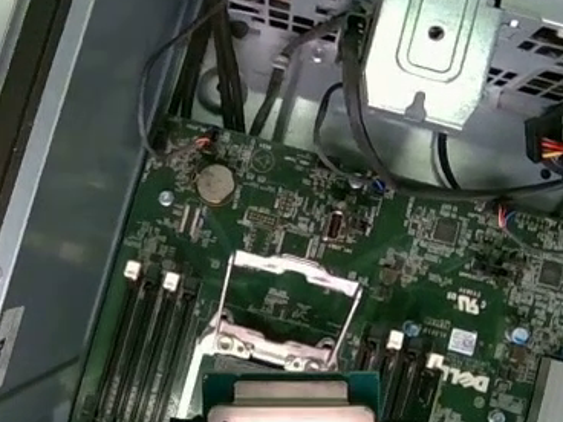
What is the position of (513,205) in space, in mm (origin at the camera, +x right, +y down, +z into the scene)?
(122, -3, 325)

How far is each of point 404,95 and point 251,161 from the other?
10.5 centimetres

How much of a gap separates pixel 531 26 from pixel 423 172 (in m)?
0.103

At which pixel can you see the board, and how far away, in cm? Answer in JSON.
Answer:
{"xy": [499, 274], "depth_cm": 31.8}

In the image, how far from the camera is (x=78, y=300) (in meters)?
0.275

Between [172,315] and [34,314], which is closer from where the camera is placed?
[34,314]

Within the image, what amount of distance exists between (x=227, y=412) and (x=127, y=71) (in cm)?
15.9

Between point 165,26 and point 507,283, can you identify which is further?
point 507,283

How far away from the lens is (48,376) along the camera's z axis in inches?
10.33

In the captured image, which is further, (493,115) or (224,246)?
(493,115)

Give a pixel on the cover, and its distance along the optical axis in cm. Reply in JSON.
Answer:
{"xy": [292, 288], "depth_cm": 31.8}

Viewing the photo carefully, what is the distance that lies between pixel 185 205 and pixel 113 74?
0.104 meters

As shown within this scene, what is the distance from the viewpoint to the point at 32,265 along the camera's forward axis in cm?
19.7

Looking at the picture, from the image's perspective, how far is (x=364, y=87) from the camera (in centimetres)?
24.4

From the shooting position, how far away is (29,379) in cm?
24.0

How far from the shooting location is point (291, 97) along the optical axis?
0.340m

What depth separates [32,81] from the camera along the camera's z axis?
0.565 ft

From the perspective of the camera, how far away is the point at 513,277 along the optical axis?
320 millimetres

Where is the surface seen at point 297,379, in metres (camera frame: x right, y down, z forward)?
(0.004, 0.043, 0.155)
